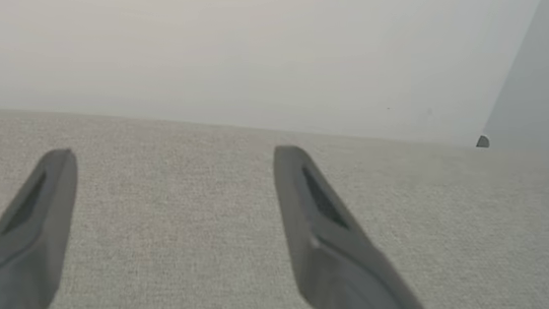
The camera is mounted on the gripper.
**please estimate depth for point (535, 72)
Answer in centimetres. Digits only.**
78.5

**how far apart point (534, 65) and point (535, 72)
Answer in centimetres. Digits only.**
1.3

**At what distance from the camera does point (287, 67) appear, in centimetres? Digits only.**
68.8

